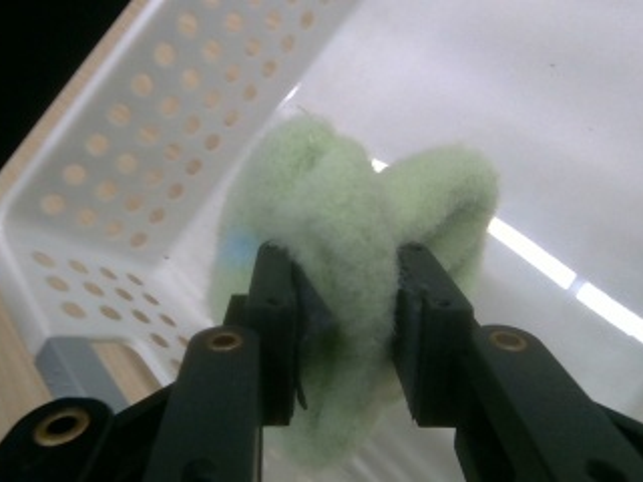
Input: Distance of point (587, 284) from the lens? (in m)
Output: 0.154 metres.
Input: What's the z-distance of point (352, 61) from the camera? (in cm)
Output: 21.6 centimetres.
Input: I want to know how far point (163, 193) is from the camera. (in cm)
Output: 20.9 centimetres.
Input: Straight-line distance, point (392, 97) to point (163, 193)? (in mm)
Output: 118 millimetres.
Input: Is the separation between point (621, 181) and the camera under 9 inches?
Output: Yep.
